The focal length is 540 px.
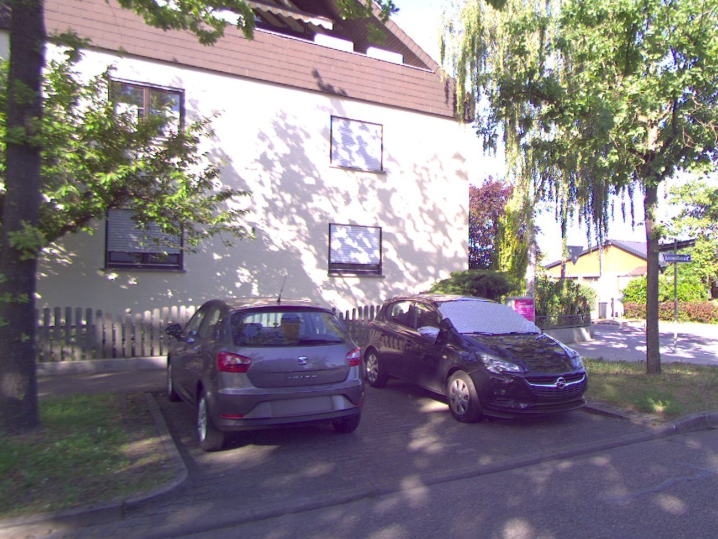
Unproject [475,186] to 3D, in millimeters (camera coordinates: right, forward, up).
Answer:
(4913, 22386, 3357)

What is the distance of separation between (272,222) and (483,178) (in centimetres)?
1186

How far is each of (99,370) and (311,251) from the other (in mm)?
6179

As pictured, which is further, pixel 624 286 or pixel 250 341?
pixel 624 286

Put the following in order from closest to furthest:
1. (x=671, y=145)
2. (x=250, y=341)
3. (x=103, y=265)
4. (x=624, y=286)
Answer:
(x=250, y=341) < (x=671, y=145) < (x=103, y=265) < (x=624, y=286)

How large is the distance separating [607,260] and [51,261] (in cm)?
3343

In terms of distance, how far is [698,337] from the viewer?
637 inches

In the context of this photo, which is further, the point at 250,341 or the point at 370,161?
the point at 370,161

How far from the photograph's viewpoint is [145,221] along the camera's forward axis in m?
10.9

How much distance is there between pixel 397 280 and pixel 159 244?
6.16 metres

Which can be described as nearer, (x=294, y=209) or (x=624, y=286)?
(x=294, y=209)

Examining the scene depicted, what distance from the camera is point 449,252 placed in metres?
16.1

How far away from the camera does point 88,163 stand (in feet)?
32.3

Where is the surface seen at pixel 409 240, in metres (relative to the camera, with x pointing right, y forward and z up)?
(1.46, 15.49, 0.80)

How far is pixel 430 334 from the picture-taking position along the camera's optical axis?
7.07 meters

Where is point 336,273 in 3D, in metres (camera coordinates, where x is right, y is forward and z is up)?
(-0.58, 14.55, -0.12)

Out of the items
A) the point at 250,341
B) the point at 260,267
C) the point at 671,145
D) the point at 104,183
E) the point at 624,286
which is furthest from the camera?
the point at 624,286

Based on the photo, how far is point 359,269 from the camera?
48.7 ft

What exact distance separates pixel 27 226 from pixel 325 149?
32.0ft

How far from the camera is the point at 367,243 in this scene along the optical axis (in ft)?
49.2

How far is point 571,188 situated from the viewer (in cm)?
1319

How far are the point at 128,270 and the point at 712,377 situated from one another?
11.7 meters

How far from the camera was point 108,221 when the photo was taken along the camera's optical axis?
1244 centimetres
